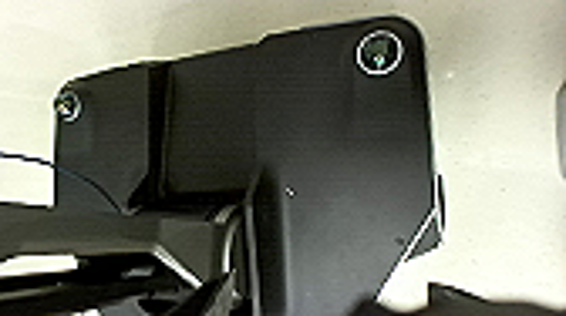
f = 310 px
Which one is farther, camera-wise: the point at (240, 28) or the point at (527, 290)? Reply in plain English. -> When the point at (240, 28) and the point at (527, 290) are compared by camera distance, the farther is the point at (240, 28).
What's the distance to the point at (412, 166) from the camera position? Roughly is fine. Reply in plain English. -> The point at (412, 166) appears at a camera distance of 37 cm.
Nearer to camera: the point at (52, 55), or the point at (476, 267)? Reply in plain English. -> Of the point at (52, 55) and the point at (476, 267), the lower depth value goes to the point at (476, 267).
